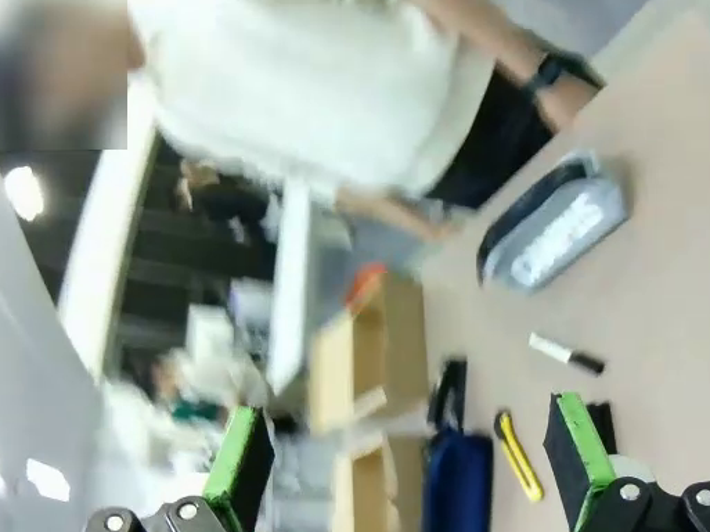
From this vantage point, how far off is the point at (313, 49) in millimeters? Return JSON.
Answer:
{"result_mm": 706}
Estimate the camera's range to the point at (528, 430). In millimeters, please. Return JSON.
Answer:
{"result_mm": 610}
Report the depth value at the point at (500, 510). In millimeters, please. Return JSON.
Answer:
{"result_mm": 623}
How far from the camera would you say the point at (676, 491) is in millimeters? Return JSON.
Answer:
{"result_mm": 369}
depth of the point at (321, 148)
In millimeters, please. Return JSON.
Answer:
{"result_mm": 835}
